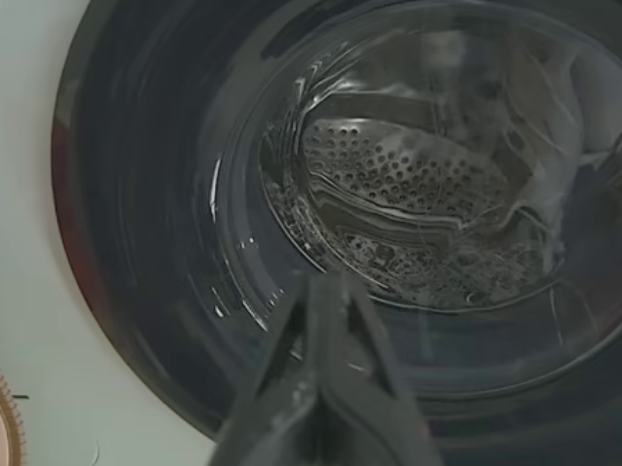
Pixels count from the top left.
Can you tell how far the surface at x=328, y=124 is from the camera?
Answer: The depth is 471 millimeters.
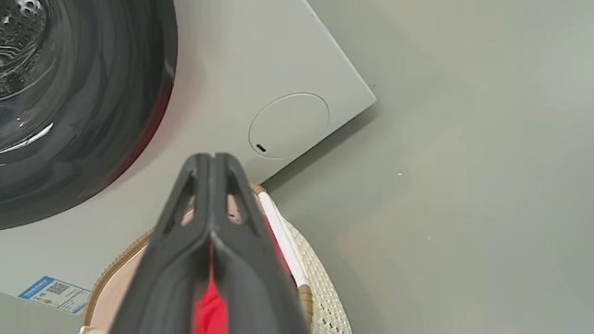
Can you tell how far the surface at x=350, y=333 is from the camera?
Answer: The depth is 514 millimeters.
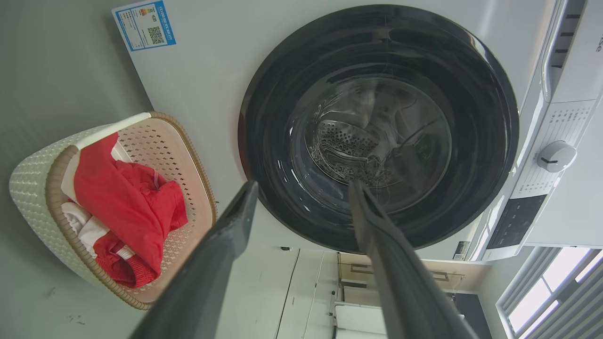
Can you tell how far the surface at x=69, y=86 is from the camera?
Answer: The depth is 364 millimeters.
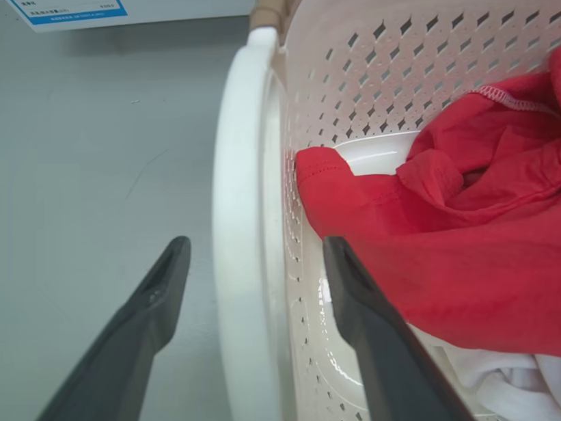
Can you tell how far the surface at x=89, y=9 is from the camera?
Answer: The depth is 224 millimeters.
